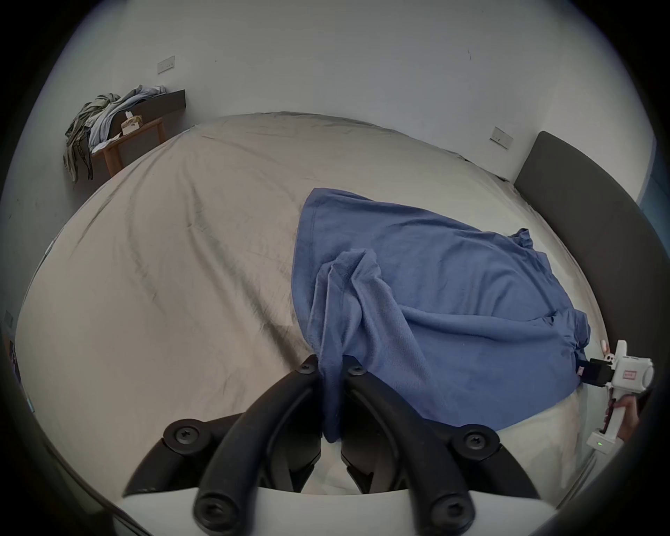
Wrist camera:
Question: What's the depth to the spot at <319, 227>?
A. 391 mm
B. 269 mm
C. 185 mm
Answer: B

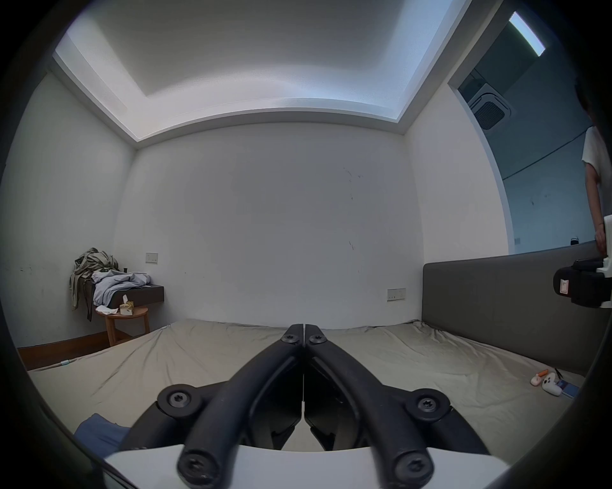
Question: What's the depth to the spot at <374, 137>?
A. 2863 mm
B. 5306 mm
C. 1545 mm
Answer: C

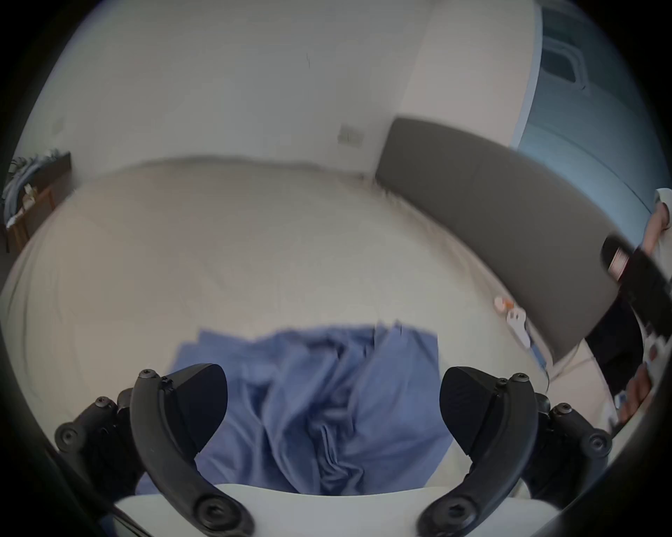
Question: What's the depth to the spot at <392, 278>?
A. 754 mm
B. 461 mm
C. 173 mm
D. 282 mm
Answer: B

